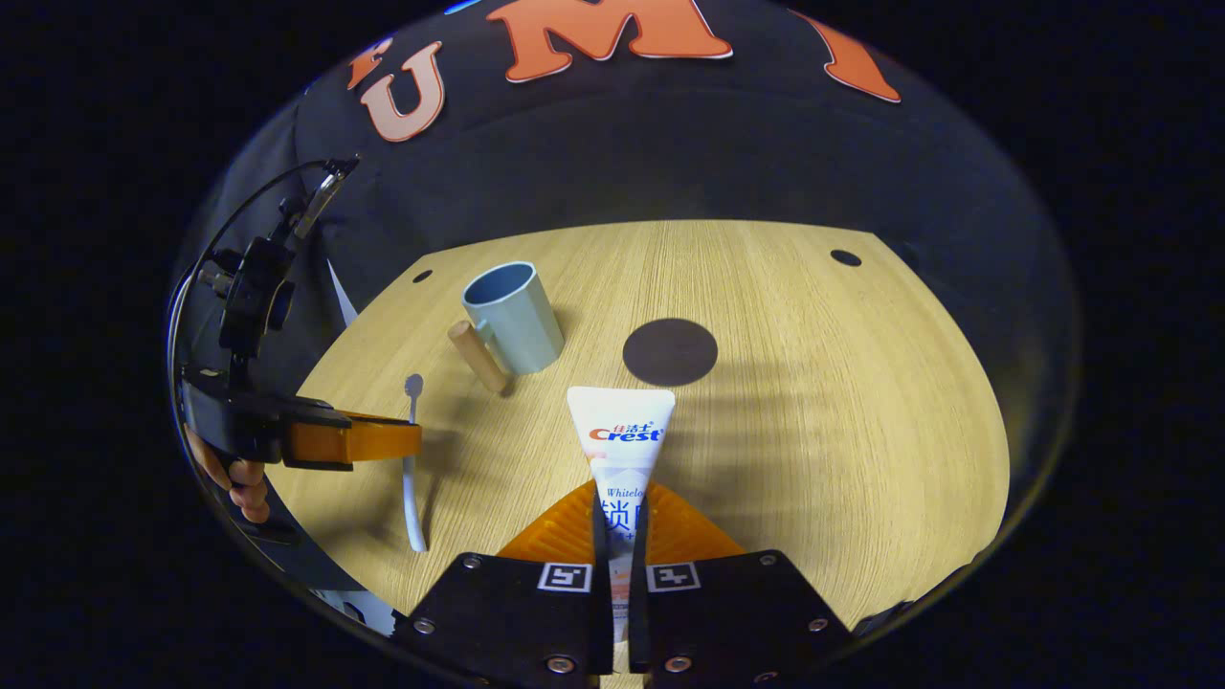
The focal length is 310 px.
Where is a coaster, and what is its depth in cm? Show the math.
Location: (670, 352)
Edges: (622, 353), (718, 353)
Span in pixels = 718 - 622 = 96 px
Real span ≈ 9.0 cm
Depth = focal length × real span / span in pixels = 310 × 9.0 / 96 = 29.1 cm
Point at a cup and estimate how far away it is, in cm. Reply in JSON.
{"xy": [514, 318], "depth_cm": 24.6}
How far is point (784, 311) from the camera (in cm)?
29.6
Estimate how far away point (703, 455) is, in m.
0.20
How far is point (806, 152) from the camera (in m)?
0.32
